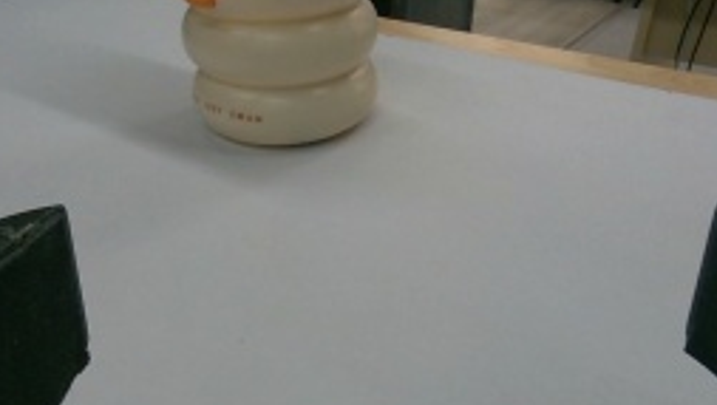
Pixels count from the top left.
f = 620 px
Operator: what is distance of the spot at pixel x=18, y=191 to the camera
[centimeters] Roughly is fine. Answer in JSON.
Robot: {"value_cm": 30}
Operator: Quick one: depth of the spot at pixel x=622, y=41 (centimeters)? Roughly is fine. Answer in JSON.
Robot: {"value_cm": 269}
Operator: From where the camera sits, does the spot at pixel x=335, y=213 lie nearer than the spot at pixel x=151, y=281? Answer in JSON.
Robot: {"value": false}
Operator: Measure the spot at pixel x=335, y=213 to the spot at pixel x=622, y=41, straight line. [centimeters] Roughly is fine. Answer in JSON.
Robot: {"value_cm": 275}
